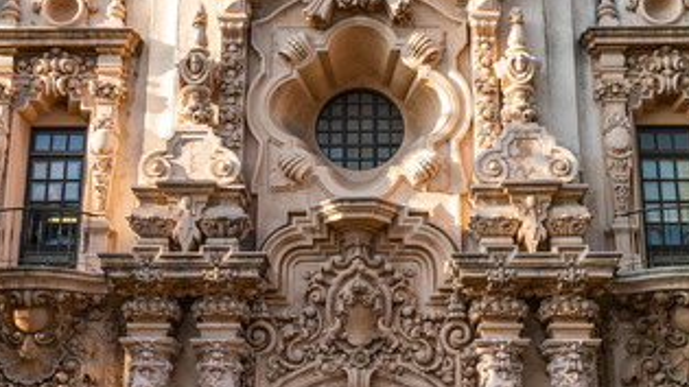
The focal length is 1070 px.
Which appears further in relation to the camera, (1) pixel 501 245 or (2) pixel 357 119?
(2) pixel 357 119

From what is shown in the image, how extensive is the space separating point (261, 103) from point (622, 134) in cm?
615

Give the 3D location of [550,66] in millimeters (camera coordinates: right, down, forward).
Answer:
(3562, -2188, 18610)

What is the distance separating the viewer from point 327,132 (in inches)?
769

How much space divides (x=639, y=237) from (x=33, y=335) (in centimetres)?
983

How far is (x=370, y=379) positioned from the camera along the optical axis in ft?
53.8

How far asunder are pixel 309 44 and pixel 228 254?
173 inches

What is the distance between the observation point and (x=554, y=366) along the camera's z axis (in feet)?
52.3

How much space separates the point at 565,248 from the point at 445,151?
9.11 feet

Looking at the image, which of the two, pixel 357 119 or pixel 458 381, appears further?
pixel 357 119

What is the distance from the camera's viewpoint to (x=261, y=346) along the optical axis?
16.7 meters

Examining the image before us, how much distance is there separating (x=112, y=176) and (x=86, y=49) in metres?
2.47

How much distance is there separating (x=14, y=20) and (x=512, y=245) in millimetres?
9626

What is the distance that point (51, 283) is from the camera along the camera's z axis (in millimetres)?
16374

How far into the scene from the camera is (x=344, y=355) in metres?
16.6

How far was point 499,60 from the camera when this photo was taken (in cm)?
1824

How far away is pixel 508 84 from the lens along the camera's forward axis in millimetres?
17892

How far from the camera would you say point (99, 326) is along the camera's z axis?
16916mm

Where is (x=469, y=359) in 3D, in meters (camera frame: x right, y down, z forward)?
(1.93, 2.57, 16.41)

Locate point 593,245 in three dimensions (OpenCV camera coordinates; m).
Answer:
(4.09, 0.87, 17.50)
